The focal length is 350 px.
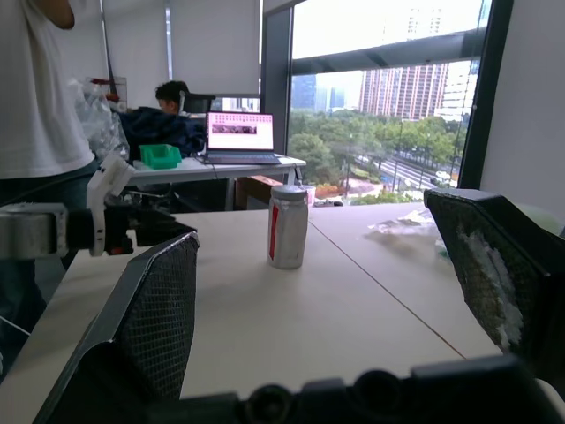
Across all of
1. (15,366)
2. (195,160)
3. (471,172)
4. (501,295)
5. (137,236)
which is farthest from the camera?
(195,160)

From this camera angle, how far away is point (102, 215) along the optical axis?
14.74 inches

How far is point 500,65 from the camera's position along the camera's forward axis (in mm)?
772

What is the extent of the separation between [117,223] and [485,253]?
380 millimetres

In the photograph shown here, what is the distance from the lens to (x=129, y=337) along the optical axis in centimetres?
6.3

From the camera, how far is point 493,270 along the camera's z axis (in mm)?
70

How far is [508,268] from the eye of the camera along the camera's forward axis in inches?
2.56

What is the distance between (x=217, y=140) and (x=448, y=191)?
1.736 meters

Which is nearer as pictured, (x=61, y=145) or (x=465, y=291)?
(x=465, y=291)

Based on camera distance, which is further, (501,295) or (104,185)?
(104,185)

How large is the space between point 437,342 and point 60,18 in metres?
1.032

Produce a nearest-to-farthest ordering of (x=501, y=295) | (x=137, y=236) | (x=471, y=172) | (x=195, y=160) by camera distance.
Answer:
(x=501, y=295), (x=137, y=236), (x=471, y=172), (x=195, y=160)

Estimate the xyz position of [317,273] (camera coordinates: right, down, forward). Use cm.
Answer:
(5.6, 9.0, 48.4)

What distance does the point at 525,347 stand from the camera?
0.063 m

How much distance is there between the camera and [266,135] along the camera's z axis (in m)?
1.722

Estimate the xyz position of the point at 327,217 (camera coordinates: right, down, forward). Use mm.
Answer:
(102, 18, 704)

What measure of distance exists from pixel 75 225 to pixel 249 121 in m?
1.447

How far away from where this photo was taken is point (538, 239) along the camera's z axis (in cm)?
6.4

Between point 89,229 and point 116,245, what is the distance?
0.032 m

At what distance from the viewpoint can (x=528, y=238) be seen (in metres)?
0.064

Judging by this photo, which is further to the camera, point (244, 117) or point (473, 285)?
point (244, 117)

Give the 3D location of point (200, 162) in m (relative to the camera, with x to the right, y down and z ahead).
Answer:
(-0.349, -0.210, 1.608)

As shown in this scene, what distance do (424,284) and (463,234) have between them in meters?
0.414
